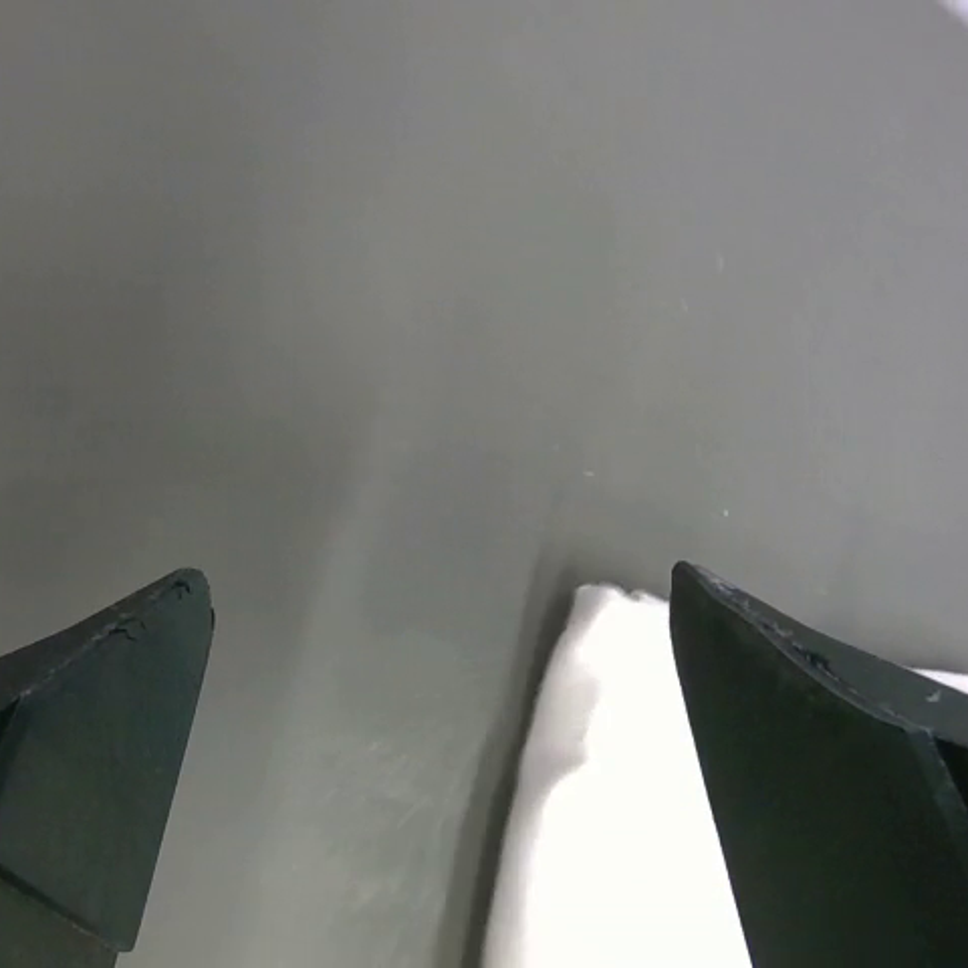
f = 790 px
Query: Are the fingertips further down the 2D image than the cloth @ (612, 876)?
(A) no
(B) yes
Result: (A)
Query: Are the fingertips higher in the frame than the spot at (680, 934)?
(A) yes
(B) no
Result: (A)
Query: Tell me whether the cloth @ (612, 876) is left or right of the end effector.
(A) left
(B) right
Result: (B)
